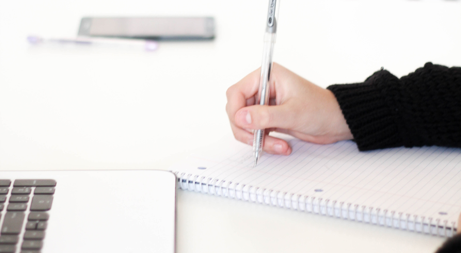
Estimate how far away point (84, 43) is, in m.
1.184
